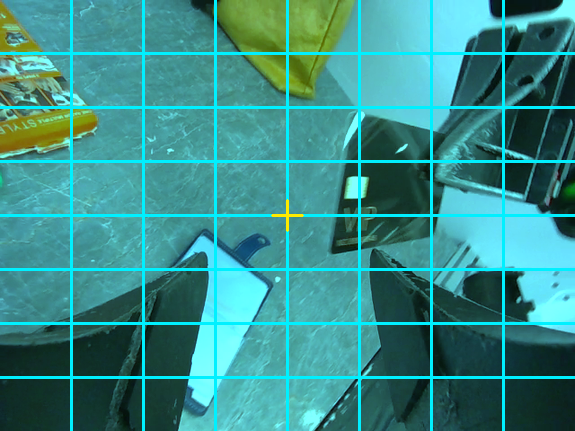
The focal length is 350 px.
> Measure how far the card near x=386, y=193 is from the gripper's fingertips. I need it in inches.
The gap is 2.0 in.
